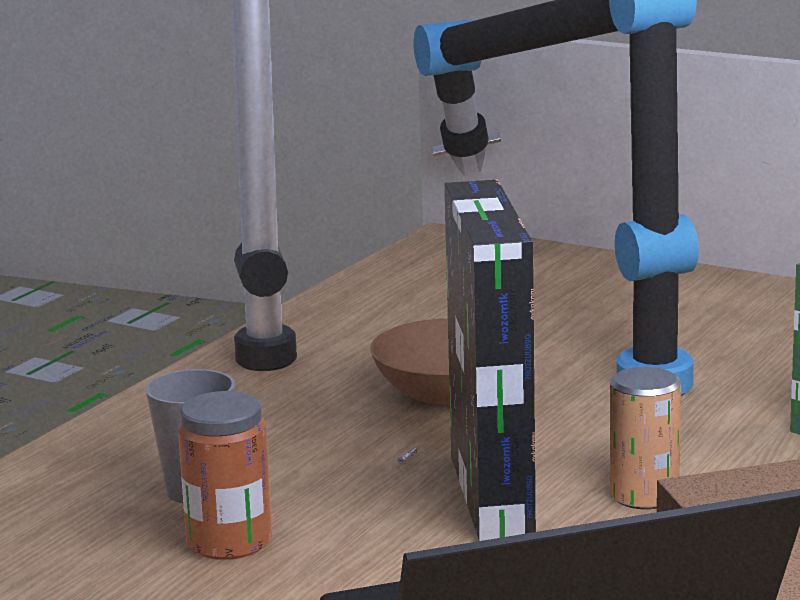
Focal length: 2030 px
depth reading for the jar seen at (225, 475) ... 1.8 m
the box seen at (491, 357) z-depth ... 1.8 m
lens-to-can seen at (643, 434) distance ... 1.9 m
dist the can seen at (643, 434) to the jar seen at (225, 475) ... 0.4 m
